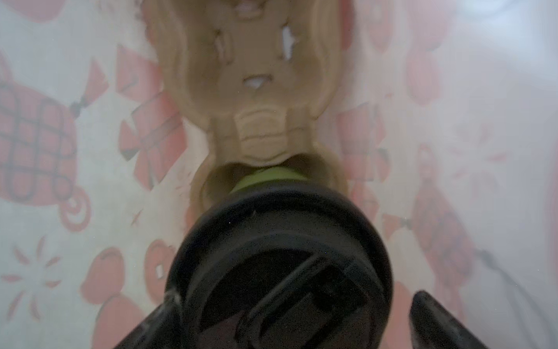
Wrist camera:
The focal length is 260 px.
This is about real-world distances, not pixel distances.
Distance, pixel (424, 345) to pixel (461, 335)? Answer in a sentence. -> I get 2.1 cm.
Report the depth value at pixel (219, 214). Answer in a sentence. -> I'd say 9.5 cm.
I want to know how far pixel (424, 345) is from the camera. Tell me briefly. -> Estimated at 8.6 cm.
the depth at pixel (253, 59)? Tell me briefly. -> Somewhere near 13.4 cm.
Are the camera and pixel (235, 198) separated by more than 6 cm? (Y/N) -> Y
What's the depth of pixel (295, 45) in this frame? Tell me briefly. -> 13.3 cm from the camera.
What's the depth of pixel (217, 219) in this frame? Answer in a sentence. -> Pixel (217, 219) sits about 9.5 cm away.
